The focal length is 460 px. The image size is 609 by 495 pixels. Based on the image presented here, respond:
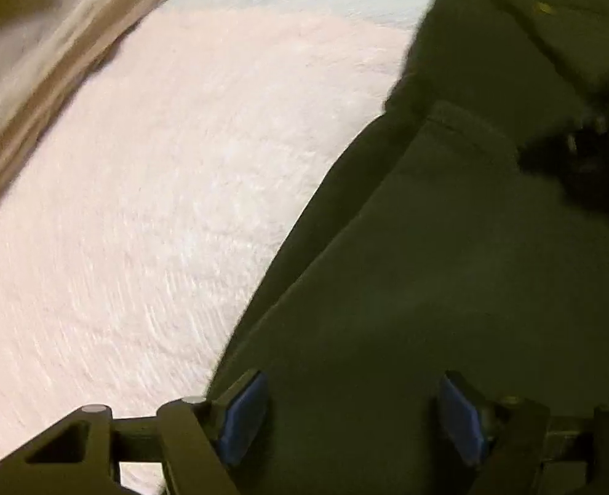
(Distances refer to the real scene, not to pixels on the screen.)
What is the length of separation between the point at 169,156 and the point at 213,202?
5.5cm

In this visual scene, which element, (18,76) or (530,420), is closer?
(530,420)

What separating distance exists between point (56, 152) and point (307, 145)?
19.3 centimetres

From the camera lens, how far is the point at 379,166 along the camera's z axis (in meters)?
0.218

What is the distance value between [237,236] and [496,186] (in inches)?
5.50

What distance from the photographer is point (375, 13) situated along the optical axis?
0.366 metres

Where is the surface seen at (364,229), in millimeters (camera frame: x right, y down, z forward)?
(26, -8, 201)

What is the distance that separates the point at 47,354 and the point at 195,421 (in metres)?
0.184

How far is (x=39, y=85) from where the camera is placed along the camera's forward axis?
29.5 centimetres

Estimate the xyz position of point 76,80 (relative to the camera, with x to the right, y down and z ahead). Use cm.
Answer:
(-19.9, -14.4, 34.3)

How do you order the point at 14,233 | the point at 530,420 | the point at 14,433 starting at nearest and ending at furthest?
the point at 530,420, the point at 14,433, the point at 14,233

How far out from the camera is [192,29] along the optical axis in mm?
376

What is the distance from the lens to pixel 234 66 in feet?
1.111

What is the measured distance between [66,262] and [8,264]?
0.051 metres

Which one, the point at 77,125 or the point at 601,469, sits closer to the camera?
the point at 601,469

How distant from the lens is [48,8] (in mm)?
296

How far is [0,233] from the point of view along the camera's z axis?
0.907ft

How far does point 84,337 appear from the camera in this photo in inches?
9.11

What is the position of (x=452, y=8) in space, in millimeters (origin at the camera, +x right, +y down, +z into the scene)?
(101, -176, 289)

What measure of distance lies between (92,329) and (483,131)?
0.237 metres

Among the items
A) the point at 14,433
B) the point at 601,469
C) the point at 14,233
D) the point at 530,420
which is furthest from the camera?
the point at 14,233

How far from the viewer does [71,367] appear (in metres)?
0.223

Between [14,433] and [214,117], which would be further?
[214,117]
